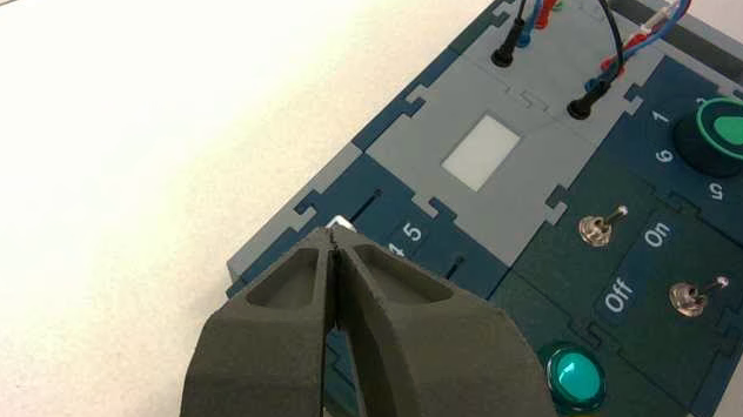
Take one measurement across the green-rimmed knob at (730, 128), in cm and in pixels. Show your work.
Physical size: about 4.6 cm
Endpoints: (729, 98), (732, 175)
Size in pixels = sqrt((732 - 729)^2 + (175 - 98)^2) = 77 px
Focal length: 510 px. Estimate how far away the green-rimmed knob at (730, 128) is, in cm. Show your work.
Distance = focal length * physical size / size in pixels = 510 * 4.6 / 77 = 30.5 cm
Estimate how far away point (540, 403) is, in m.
0.069
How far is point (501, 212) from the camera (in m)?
0.280
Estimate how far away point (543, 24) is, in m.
0.341
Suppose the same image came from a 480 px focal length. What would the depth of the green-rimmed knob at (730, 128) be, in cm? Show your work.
Distance = focal length * physical size / size in pixels = 480 * 4.6 / 77 = 28.7 cm
